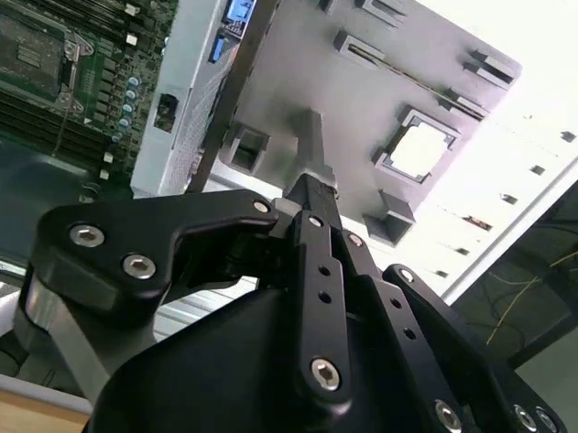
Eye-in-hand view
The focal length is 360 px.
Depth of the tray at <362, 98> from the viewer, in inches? That's 13.3 inches.
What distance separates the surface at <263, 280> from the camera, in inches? 4.4 inches or so.
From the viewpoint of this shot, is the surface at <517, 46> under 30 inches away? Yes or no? yes
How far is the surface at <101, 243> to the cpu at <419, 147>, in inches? 12.8 inches
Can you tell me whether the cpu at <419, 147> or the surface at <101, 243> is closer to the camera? The surface at <101, 243> is the nearer one.
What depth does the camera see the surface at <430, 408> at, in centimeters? 6.4 centimeters from the camera.
